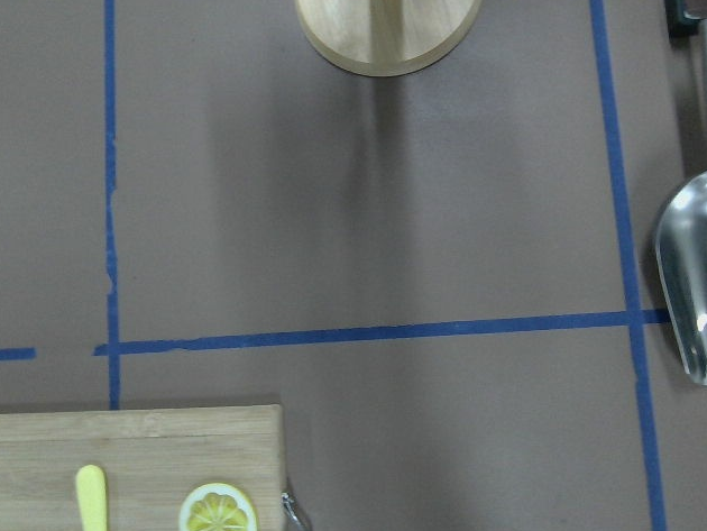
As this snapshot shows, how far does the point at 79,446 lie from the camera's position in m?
0.41

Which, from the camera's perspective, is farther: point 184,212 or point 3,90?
point 3,90

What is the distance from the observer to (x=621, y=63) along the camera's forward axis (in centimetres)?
38.5

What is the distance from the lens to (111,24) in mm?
452

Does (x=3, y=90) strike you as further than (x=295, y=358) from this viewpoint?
Yes

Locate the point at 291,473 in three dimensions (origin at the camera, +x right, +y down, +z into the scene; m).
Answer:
(-0.047, 0.157, 0.394)

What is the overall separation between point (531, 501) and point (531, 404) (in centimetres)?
6.7

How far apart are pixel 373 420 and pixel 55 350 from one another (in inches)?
10.65

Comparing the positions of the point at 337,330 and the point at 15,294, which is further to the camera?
the point at 15,294

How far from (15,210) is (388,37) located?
1.149 ft

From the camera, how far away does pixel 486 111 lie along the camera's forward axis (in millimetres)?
396

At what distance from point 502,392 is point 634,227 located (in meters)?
0.15

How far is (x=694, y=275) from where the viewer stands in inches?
13.12

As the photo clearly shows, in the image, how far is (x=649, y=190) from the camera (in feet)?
1.23

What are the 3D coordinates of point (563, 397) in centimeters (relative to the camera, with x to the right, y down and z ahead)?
(15.0, 9.4, 37.0)

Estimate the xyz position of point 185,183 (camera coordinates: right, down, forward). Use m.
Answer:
(-0.139, -0.068, 0.428)

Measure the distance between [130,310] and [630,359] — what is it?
383 millimetres

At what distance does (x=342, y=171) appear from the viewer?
1.342ft

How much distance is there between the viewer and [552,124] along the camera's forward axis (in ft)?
1.27

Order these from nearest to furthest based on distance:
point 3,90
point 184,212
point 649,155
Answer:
1. point 649,155
2. point 184,212
3. point 3,90

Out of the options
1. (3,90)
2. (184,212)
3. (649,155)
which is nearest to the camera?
(649,155)

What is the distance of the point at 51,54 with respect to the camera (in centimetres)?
45.9

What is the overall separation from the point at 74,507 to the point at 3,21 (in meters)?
0.43
